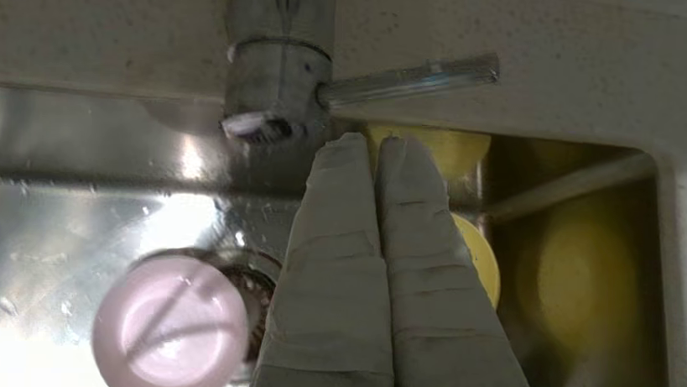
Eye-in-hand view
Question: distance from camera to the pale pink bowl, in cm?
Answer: 45.4 cm

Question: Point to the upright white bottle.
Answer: not in the image

